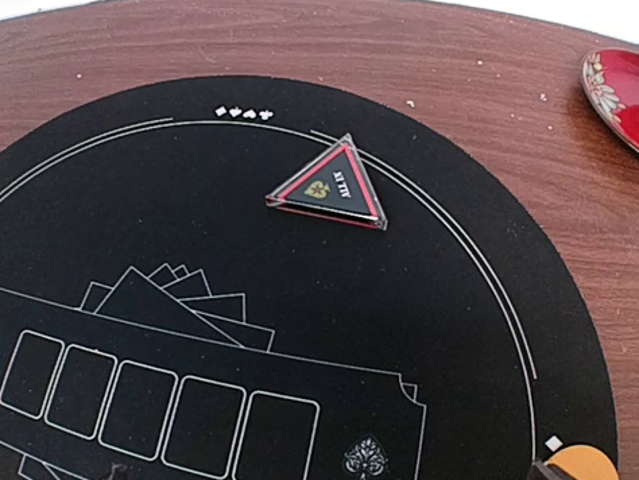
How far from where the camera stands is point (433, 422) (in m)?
0.199

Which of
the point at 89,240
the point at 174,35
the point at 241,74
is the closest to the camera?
the point at 89,240

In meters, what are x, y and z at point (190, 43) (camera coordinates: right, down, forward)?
(-0.111, -0.169, 0.360)

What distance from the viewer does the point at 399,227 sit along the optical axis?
255 mm

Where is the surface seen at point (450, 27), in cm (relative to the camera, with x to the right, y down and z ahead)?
(11.7, -19.2, 37.0)

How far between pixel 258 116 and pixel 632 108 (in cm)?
31.0

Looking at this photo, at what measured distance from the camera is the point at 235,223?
0.848 ft

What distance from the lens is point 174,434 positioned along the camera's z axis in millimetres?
197

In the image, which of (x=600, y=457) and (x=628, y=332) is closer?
(x=600, y=457)

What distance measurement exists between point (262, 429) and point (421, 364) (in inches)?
3.24

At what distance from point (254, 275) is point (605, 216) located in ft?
0.746

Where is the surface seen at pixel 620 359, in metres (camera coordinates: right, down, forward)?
(0.169, 0.065, 0.212)

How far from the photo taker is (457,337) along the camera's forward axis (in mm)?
220

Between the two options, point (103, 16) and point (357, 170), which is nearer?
point (357, 170)

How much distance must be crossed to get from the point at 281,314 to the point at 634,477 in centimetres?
21.0

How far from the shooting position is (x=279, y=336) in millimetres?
223

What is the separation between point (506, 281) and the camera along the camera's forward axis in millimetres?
236

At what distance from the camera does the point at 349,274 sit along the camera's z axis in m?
0.241

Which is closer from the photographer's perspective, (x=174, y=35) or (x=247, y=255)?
(x=247, y=255)

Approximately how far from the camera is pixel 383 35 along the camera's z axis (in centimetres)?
36.0

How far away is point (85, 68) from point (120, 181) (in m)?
0.159

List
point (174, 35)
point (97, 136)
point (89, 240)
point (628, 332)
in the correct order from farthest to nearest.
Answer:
point (174, 35), point (97, 136), point (89, 240), point (628, 332)

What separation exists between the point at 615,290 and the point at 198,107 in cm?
30.1
